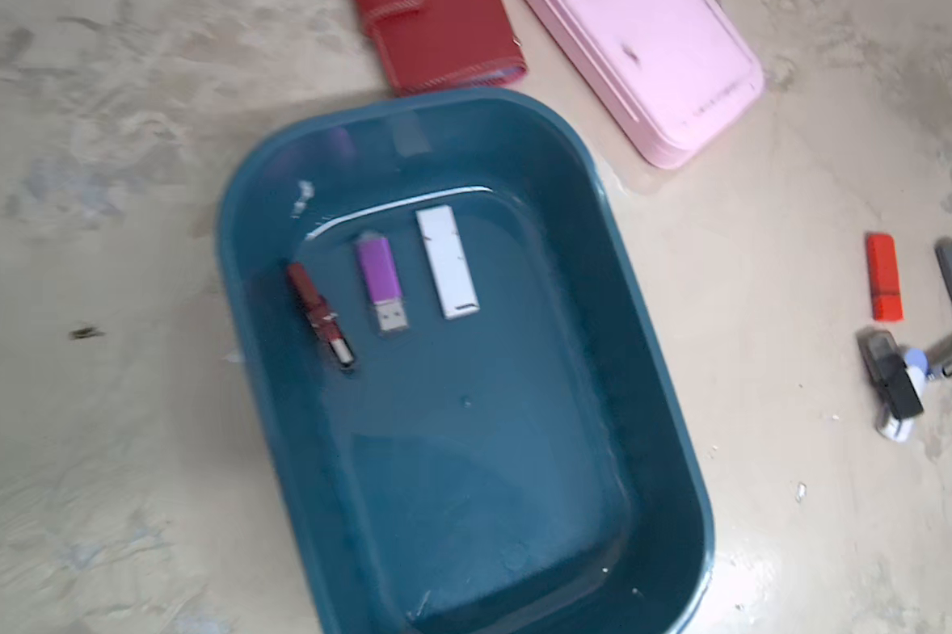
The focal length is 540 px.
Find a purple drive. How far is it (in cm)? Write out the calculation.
Pixel: (377, 267)
Edge pixels: (367, 231), (395, 331)
Span in pixels = √((395 - 367)² + (331 - 231)²) = 104 px
Actual span ≈ 5.1 cm
Distance from the camera = focal length · actual span / span in pixels = 540 · 5.1 / 104 = 26.5 cm
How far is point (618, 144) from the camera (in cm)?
33.2
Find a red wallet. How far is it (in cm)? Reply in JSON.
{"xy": [431, 8], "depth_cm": 29.7}
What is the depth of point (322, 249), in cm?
27.8
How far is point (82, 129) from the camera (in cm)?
26.4
